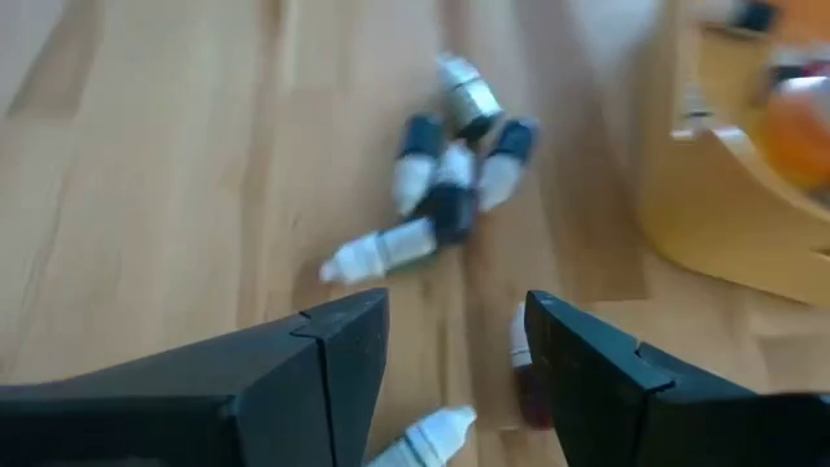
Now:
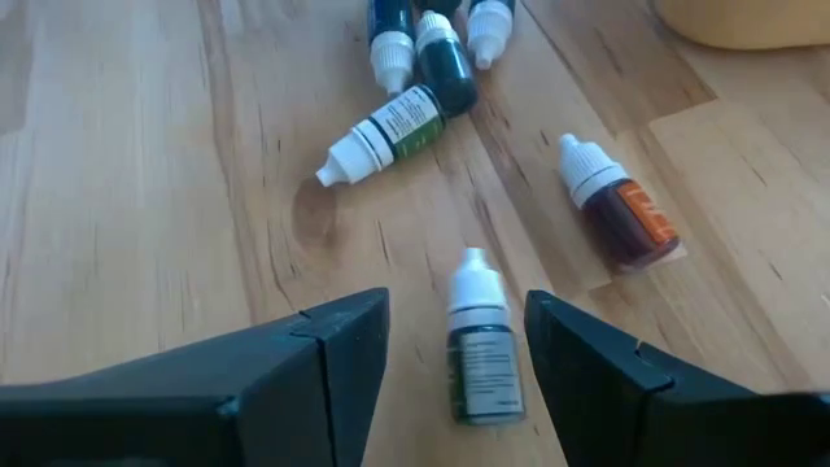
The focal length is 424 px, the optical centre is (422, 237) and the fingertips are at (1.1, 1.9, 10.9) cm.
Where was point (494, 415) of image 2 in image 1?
out of view
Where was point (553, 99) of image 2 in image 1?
[529, 256]
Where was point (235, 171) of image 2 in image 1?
[253, 233]
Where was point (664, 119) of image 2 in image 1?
[606, 304]
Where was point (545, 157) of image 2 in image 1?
[505, 307]
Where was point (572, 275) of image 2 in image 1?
[492, 415]
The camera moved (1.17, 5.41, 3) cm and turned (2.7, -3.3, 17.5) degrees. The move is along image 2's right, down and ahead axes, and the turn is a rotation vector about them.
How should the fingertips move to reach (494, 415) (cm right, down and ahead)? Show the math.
Same point in image 1: out of view, so can't triangulate
Depth by eye ≈ 10.4 cm
Right of the camera = (x − centre x) × depth / focal length = (494 − 422) × 10.4 / 424 = 1.8 cm
Down from the camera = (y − centre y) × depth / focal length = (415 − 237) × 10.4 / 424 = 4.4 cm
From the fingertips = (right, down, depth) − fingertips = (1.8, 4.4, 10.4) − (1.1, 1.9, 10.9) = (0.7, 2.5, -0.5) cm
Between the fingers? no
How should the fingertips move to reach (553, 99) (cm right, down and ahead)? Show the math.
Same point in image 1: (529, 256)
Lens distortion: small
Without the rotation = (529, 256) rotated by (-2.7, 3.3, -17.5) degrees = (559, 239)
Shift in y = 239 − 99 = 140 px
Pixels from centre = 239 − 237 = 2 px
Depth = (focal length × move down − pixels from centre × move ahead) / shift = (424 × 5.41 − 2 × 3) / 140 = (2293.84 − 6) / 140 = 2287.84 / 140 = 16.3 cm
Right of the camera = (x − centre x) × depth / focal length = (553 − 422) × 16.3 / 424 = 5.0 cm
Down from the camera = (y − centre y) × depth / focal length = (99 − 237) × 16.3 / 424 = -5.3 cm
From the fingertips = (right, down, depth) − fingertips = (5.0, -5.3, 16.3) − (1.1, 1.9, 10.9) = (3.9, -7.2, 5.4) cm
Between the fingers? no
